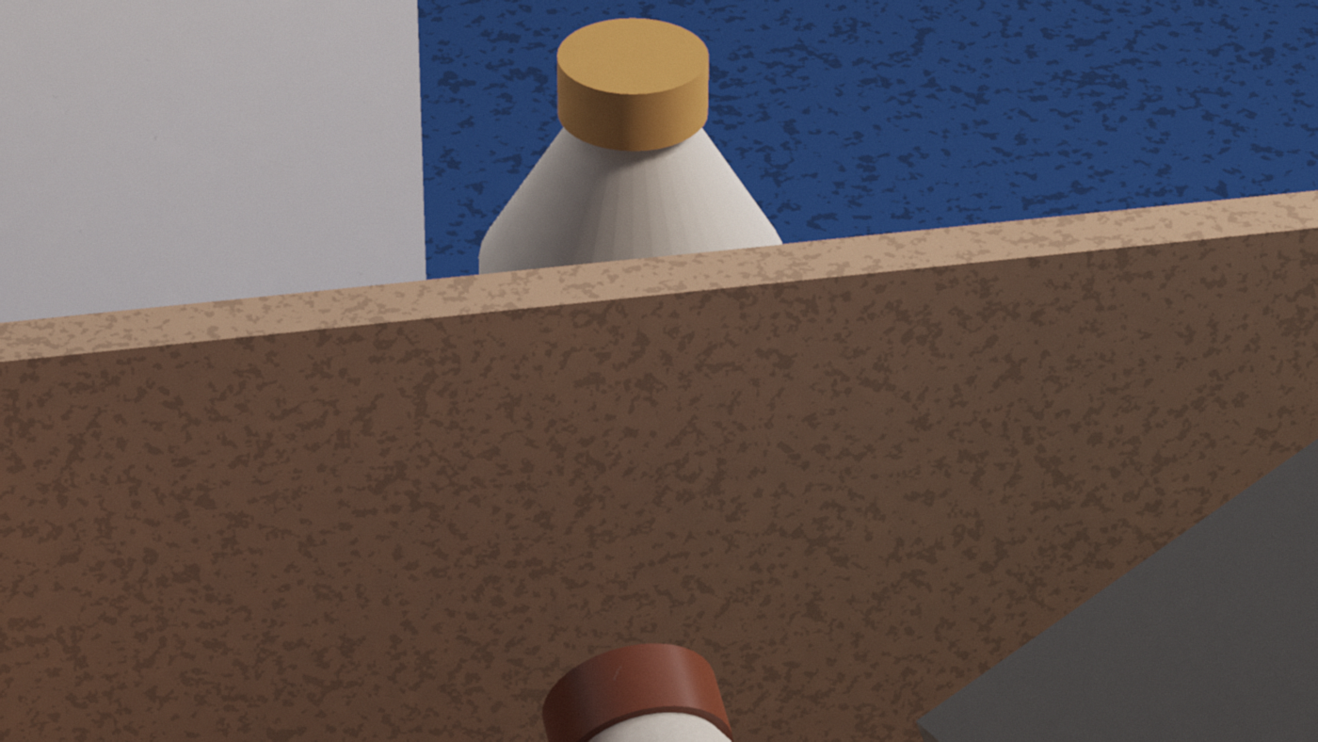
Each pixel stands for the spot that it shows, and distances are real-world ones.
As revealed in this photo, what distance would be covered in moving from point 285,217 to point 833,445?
15.33 inches

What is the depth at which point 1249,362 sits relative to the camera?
27.59 inches

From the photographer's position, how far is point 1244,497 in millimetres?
613

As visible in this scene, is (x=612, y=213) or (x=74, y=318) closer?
(x=74, y=318)

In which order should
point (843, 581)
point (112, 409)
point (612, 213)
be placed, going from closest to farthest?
point (112, 409) < point (843, 581) < point (612, 213)

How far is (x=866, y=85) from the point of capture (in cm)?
255.2

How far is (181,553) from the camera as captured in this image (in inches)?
26.71

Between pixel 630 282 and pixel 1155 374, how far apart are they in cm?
10.0

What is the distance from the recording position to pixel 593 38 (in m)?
0.770

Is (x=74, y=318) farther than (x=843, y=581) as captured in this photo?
No

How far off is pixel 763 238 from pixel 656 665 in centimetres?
16.6

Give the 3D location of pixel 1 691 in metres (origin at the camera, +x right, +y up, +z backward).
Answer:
(-0.117, -0.057, -0.688)

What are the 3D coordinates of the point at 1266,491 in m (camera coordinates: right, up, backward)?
(0.096, -0.019, -0.612)

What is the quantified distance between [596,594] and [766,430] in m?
0.045

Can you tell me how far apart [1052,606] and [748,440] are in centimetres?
7.5

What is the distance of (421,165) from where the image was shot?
108.5cm

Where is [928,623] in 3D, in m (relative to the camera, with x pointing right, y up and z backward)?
(0.050, -0.047, -0.721)

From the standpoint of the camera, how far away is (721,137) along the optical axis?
2495mm

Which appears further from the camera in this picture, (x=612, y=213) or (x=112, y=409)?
(x=612, y=213)

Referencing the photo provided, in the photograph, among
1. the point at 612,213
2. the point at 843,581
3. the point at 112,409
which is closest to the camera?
the point at 112,409

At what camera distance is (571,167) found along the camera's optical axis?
0.768m

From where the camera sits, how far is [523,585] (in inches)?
27.45

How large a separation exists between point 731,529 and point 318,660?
7.8cm
